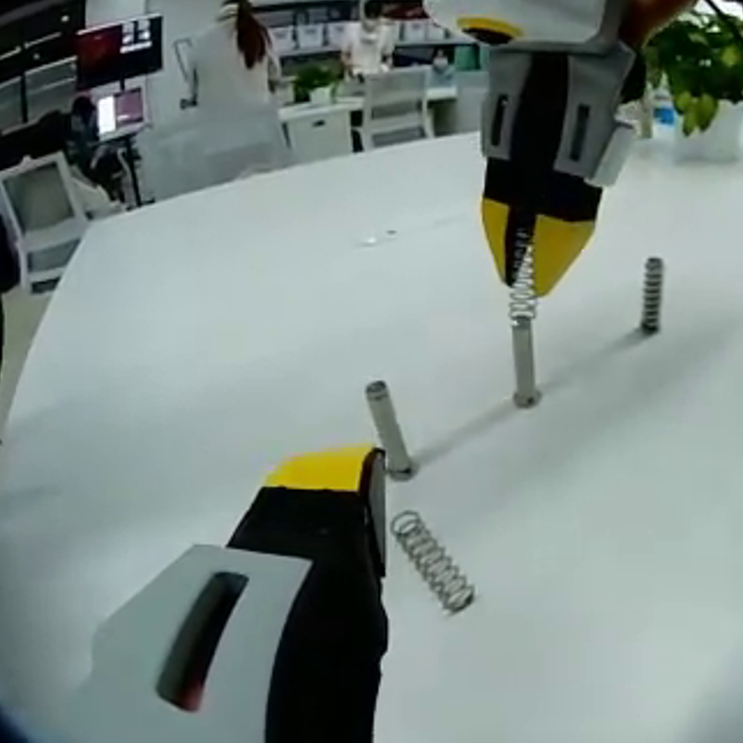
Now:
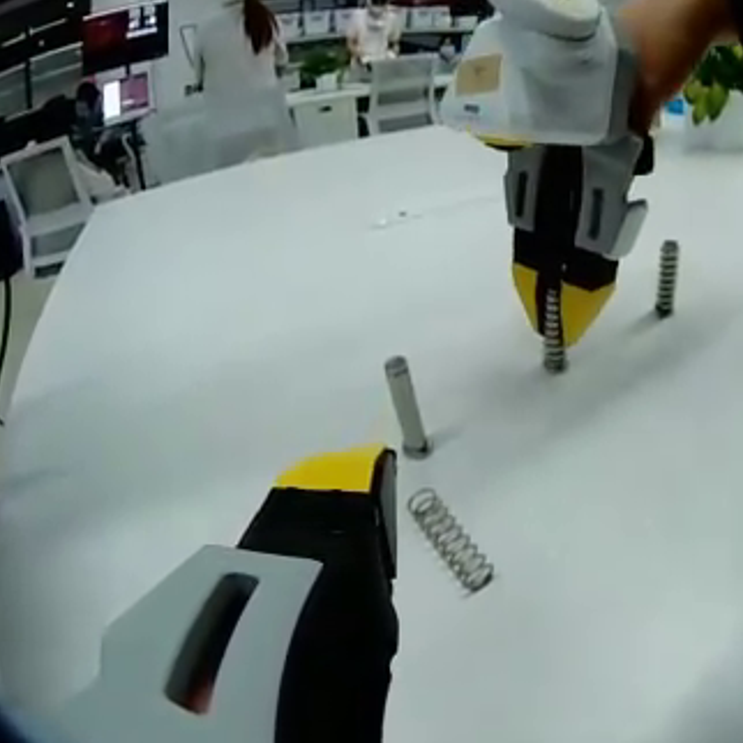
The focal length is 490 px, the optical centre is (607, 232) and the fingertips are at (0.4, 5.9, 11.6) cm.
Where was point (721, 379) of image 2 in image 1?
[708, 395]
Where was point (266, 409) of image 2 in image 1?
[254, 428]
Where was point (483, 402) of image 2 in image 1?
[467, 423]
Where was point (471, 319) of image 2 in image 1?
[457, 338]
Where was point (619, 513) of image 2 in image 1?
[603, 535]
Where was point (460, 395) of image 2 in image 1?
[443, 416]
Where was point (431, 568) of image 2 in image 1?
[414, 588]
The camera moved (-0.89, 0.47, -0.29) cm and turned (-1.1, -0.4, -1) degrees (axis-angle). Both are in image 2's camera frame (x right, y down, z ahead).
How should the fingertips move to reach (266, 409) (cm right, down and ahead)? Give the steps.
Same point in image 1: (254, 428)
Lens distortion: too large to triangulate
Estimated depth ≈ 23.4 cm
Right of the camera ≈ -21.0 cm
Down from the camera ≈ 10.9 cm
From the fingertips = (right, down, depth) − fingertips = (-21.0, 10.9, 23.4) − (0.4, 5.9, 11.6) = (-21.4, 5.0, 11.8) cm
Would closing now pinch that exact spot? no
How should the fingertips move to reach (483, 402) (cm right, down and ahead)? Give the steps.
Same point in image 1: (467, 423)
Lens distortion: too large to triangulate
Estimated depth ≈ 26.9 cm
Right of the camera ≈ -7.3 cm
Down from the camera ≈ 10.0 cm
From the fingertips = (right, down, depth) − fingertips = (-7.3, 10.0, 26.9) − (0.4, 5.9, 11.6) = (-7.7, 4.1, 15.3) cm
Would closing now pinch that exact spot? no
